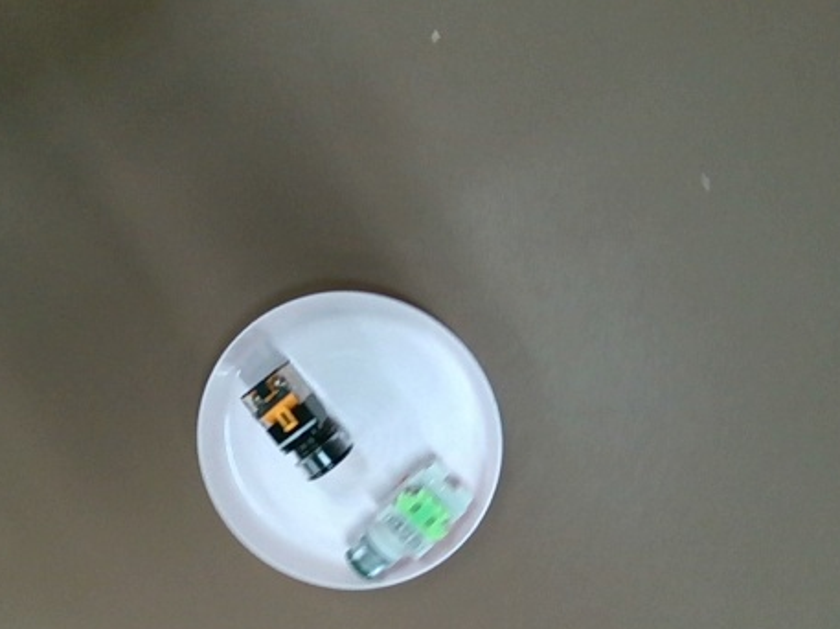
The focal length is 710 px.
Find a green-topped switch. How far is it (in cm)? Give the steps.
Pixel: (410, 515)
Opposite edges: (364, 574), (453, 476)
Apparent size = sqrt((453 - 364)^2 + (574 - 476)^2) = 132 px
Physical size ≈ 8.1 cm
Depth = focal length * physical size / apparent size = 710 * 8.1 / 132 = 43.6 cm
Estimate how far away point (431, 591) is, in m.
0.458
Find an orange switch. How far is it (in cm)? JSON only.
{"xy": [289, 423], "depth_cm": 40.9}
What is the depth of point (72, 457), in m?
0.475
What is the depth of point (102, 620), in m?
0.499
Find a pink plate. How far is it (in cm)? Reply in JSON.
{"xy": [453, 385], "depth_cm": 41.9}
